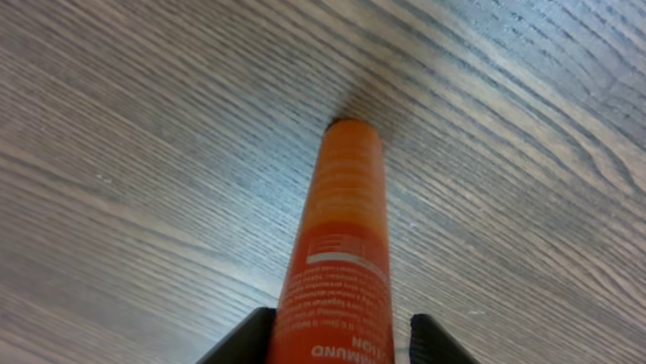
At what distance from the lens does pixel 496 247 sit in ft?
0.60

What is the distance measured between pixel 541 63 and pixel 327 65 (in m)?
0.08

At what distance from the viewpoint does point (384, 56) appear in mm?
147

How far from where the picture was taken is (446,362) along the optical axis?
65 millimetres

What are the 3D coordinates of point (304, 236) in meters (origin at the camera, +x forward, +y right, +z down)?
(0.103, -0.005, 0.015)

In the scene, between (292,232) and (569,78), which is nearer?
(569,78)

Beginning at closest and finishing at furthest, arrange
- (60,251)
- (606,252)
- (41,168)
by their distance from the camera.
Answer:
(606,252) < (41,168) < (60,251)

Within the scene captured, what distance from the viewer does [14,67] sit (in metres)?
0.18

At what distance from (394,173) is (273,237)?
0.07 m

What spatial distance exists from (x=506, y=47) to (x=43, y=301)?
1.040 feet

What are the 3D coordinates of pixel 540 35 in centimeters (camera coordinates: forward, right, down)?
(13.4, 7.9, -5.3)

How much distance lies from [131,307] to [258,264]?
104 mm

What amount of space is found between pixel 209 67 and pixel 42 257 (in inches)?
6.97

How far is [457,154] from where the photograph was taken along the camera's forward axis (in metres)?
0.16

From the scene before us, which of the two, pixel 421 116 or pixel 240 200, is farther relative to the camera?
pixel 240 200

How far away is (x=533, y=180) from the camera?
0.16 metres

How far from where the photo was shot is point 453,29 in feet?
0.45

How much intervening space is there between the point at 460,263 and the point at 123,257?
19.3 cm

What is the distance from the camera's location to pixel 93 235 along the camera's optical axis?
22.3 centimetres

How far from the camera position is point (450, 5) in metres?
0.13

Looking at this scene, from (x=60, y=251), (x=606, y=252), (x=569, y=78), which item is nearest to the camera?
(x=569, y=78)

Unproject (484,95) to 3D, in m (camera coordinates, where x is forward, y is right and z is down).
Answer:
(0.147, 0.064, -0.034)

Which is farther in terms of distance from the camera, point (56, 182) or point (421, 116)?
point (56, 182)
